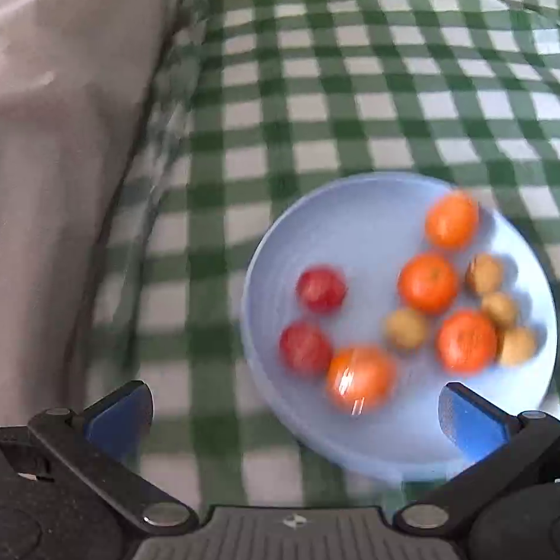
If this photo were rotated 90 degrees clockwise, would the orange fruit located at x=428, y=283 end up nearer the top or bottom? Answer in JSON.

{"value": "bottom"}

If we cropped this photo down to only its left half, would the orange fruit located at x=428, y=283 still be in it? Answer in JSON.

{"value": "no"}

